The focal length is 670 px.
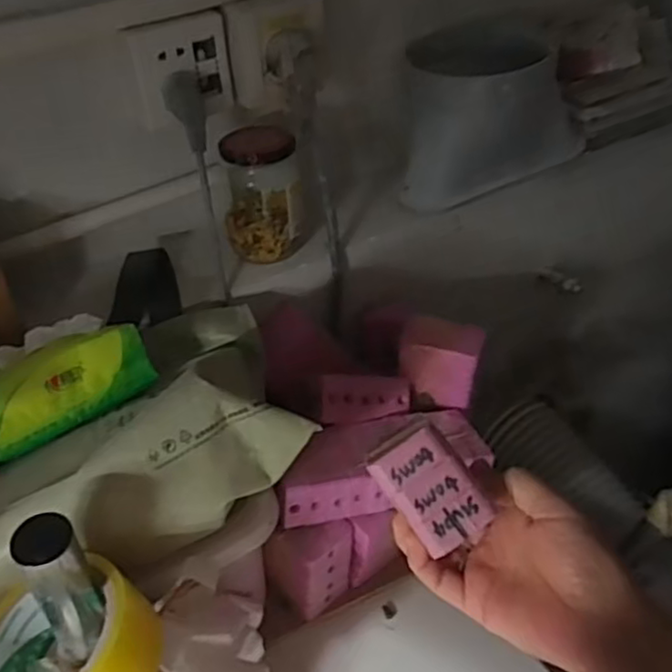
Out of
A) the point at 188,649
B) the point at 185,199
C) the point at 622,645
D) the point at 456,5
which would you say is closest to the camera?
the point at 622,645

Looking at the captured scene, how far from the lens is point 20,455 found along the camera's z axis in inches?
17.70

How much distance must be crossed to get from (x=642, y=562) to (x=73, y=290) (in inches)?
25.01

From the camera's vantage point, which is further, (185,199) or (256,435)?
(185,199)

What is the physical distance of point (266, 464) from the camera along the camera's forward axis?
440 millimetres

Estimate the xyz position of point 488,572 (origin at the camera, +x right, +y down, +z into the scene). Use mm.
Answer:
(88, 139, 407)

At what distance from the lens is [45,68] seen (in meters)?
0.605

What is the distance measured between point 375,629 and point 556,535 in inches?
11.95

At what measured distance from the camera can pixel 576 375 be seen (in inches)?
42.73

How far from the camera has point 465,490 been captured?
0.379 meters

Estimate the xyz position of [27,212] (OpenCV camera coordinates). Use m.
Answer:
(-0.288, -0.115, 0.598)

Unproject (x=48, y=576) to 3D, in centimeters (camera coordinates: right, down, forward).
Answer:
(-15.3, 12.8, 34.6)

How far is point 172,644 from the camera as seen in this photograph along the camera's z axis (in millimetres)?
411

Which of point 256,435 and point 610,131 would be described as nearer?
point 256,435

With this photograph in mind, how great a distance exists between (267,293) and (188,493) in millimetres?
287

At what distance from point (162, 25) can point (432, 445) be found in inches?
17.02

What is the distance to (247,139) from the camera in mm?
598

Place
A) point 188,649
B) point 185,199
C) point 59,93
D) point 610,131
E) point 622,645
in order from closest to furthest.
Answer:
1. point 622,645
2. point 188,649
3. point 59,93
4. point 185,199
5. point 610,131

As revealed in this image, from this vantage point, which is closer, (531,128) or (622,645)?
(622,645)

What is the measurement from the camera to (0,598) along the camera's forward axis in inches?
15.19

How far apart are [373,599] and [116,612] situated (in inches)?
13.01

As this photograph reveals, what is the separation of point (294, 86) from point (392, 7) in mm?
196

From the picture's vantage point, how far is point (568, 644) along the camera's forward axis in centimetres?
35.0
